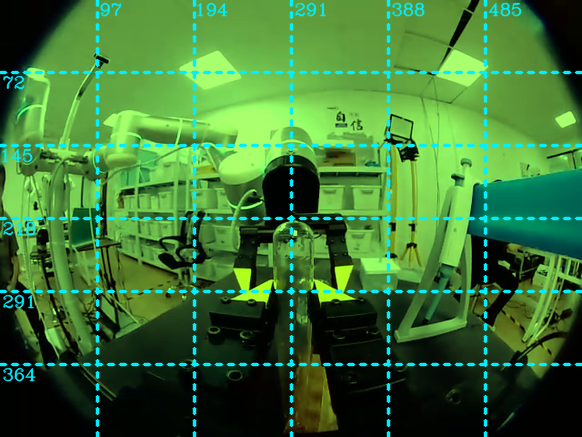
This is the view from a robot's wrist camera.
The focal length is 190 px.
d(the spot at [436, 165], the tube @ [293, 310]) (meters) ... 2.7
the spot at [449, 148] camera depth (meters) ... 1.9
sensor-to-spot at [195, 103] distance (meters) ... 2.4
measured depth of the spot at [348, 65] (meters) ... 1.7
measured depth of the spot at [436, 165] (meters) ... 2.0
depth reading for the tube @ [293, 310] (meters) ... 0.1
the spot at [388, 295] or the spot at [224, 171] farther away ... spot at [388, 295]
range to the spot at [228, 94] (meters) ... 2.3
